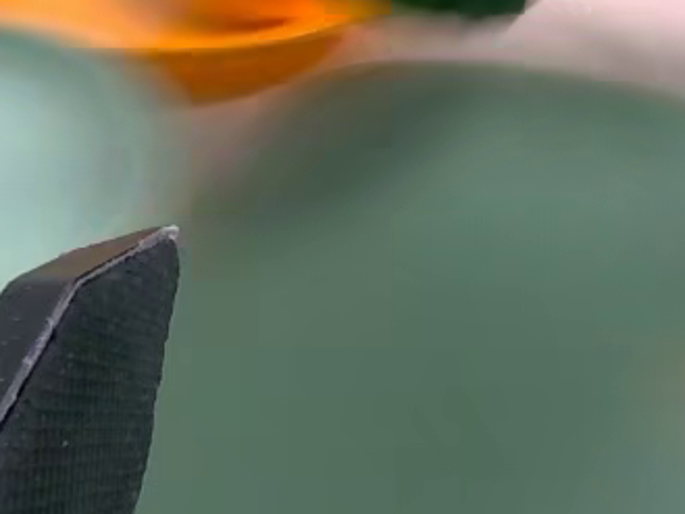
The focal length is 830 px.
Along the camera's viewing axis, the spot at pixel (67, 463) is 2.9 inches out.
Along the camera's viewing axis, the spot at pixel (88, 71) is 10.2 inches out.
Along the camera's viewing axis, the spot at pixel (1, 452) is 2.5 inches out.
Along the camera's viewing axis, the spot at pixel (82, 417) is 3.0 inches out.
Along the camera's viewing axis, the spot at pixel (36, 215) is 9.6 inches out.
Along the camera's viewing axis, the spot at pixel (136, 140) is 9.5 inches out.
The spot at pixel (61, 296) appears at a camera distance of 3.0 inches.
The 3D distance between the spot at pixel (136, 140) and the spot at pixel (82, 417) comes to 6.9 inches.
